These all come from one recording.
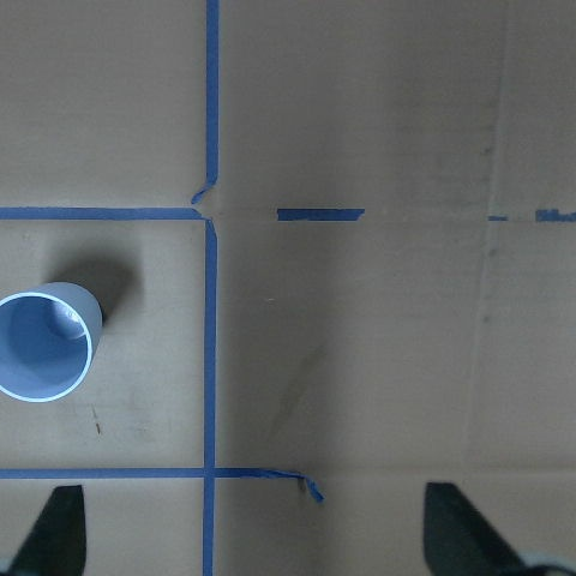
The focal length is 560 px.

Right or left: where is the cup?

left

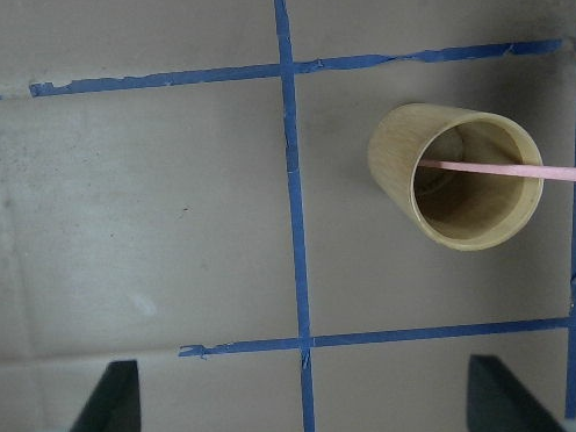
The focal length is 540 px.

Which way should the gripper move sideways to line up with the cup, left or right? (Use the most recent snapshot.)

right

